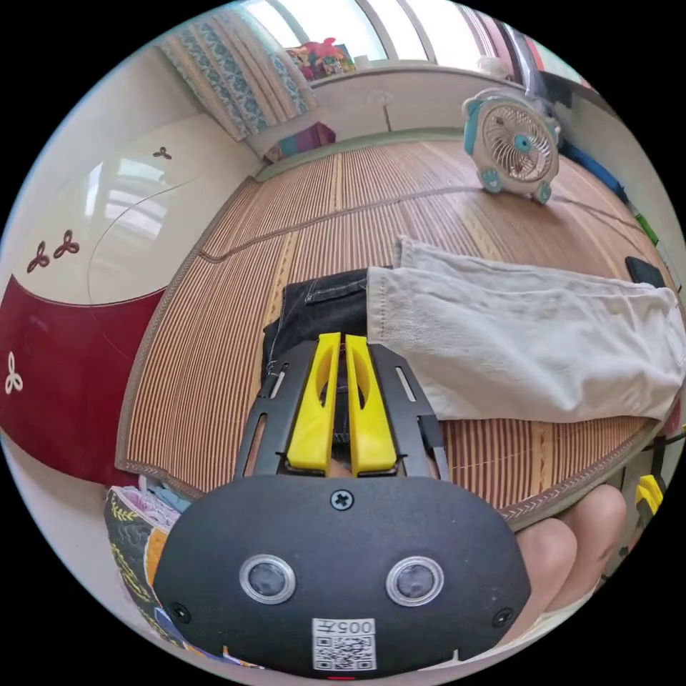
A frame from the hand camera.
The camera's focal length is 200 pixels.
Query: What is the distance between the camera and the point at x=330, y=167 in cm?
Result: Roughly 75.4 cm
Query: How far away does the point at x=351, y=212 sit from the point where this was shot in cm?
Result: Roughly 54.9 cm
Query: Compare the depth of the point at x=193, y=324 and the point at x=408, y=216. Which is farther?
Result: The point at x=193, y=324
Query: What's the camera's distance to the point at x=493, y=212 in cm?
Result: Roughly 40.8 cm
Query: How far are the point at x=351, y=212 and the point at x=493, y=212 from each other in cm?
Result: Roughly 43.4 cm
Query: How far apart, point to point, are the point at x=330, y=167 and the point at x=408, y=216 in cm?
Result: Roughly 64.2 cm
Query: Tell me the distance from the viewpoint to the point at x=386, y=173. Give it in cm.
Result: Roughly 60.7 cm
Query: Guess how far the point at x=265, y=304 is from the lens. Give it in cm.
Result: Roughly 49.1 cm
